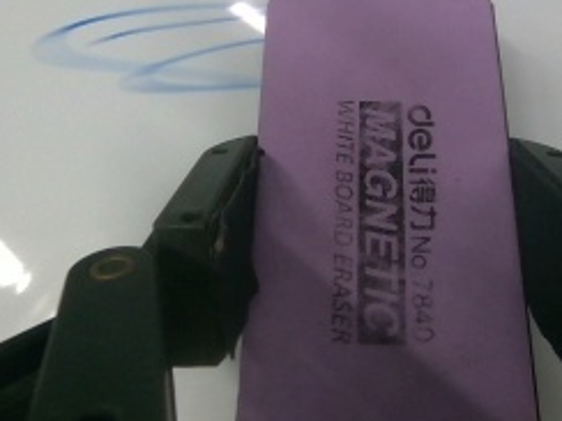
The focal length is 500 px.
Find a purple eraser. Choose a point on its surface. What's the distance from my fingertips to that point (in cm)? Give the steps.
Where the fingertips would meet: at (370, 180), depth ~ 11.2 cm
Purple eraser: at (388, 330), depth ~ 7.9 cm
Forward = object depth - fingertip depth = 7.9 - 11.2 = -3.3 cm
Right of the fingertips ~ 0.0 cm
Down from the fingertips ~ 2.2 cm
Total distance = sqrt(forward**2 + right**2 + down**2) = sqrt((-3.3)**2 + 0.0**2 + 2.2**2) = 4.0 cm
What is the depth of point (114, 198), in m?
0.130
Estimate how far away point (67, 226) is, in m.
0.128
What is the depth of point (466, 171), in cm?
8.6
